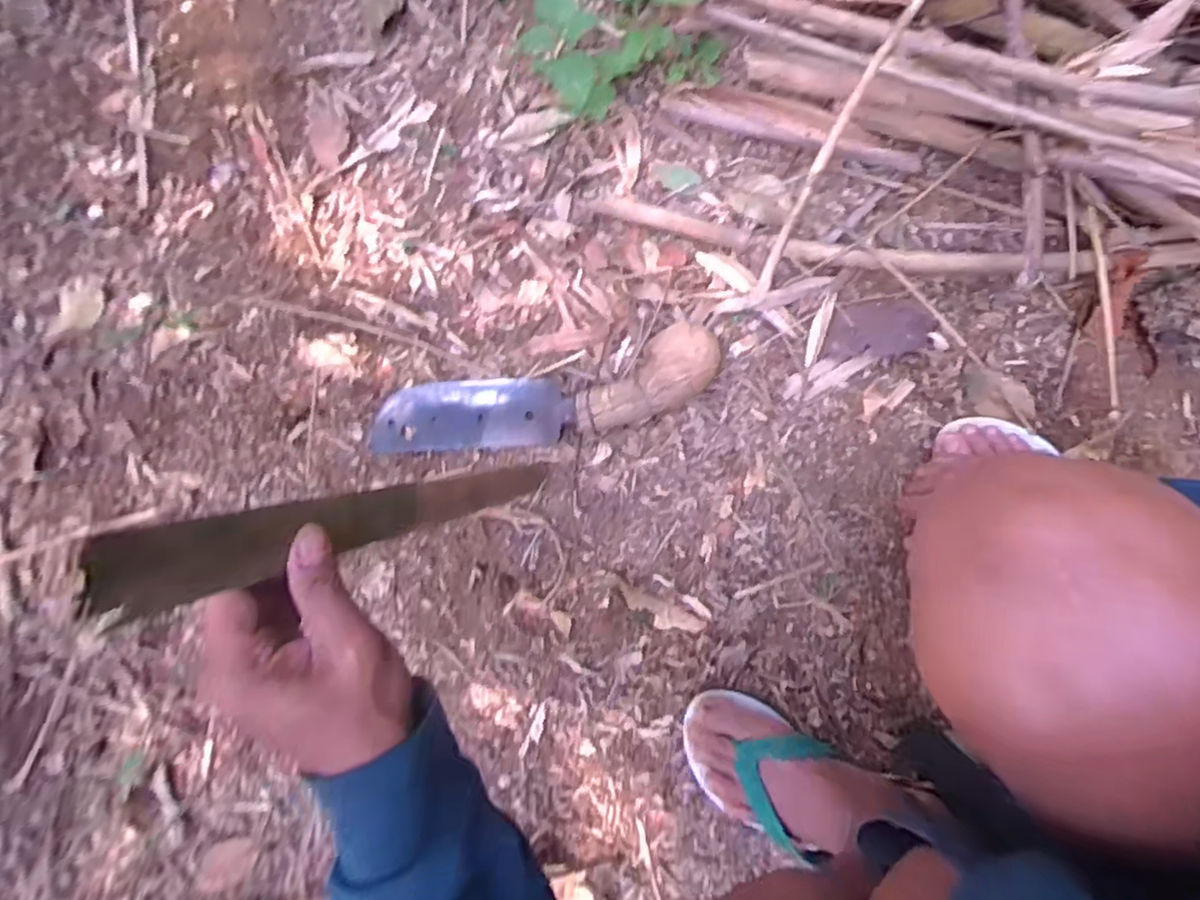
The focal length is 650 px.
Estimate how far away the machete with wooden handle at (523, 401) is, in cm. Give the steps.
Edges: (368, 443), (721, 357)
True size ≈ 37.9 cm
Size in pixels = √((721 - 368)² + (443 - 357)²) = 363 px
Distance from the camera = focal length × true size / size in pixels = 650 × 37.9 / 363 = 67.9 cm
